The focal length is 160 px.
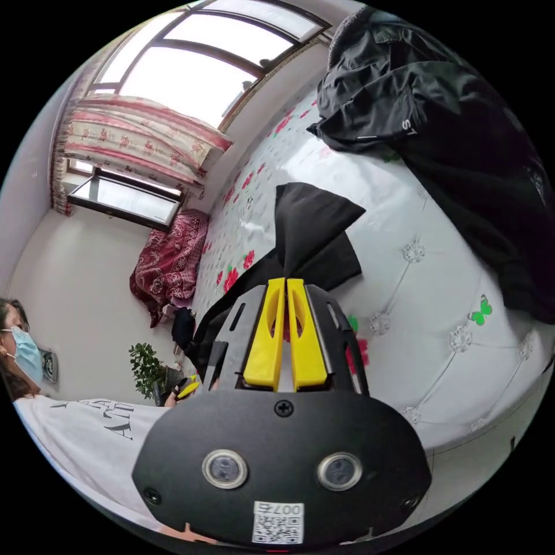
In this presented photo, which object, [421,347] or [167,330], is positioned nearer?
[421,347]

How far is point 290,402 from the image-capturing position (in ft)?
0.153

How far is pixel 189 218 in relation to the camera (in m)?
1.682

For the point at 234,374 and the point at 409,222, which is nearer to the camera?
the point at 234,374

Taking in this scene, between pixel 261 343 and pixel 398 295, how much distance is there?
23.0cm

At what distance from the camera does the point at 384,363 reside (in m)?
0.195

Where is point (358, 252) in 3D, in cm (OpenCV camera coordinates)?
(14.7, -6.0, 27.9)

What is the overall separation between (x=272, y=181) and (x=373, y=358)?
2.563 feet

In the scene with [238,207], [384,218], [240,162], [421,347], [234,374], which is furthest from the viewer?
[240,162]

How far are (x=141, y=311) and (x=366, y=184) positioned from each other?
2054mm

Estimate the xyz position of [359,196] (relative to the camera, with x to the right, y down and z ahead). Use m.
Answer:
(0.176, -0.192, 0.302)

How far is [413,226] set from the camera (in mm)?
206

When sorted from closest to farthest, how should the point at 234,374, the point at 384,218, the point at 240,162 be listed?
the point at 234,374 < the point at 384,218 < the point at 240,162

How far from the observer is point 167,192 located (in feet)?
4.982

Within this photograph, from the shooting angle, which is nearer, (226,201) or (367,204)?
(367,204)

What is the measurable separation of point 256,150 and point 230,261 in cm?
114.3

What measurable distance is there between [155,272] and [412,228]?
5.709 feet

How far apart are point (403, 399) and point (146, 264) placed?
6.206 ft

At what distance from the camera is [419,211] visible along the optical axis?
7.81 inches

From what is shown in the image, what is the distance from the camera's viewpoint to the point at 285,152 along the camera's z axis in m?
0.682

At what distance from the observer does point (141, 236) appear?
1.547m

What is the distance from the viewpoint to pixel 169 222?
4.981 ft

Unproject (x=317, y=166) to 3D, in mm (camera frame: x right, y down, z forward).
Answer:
(125, -383, 445)
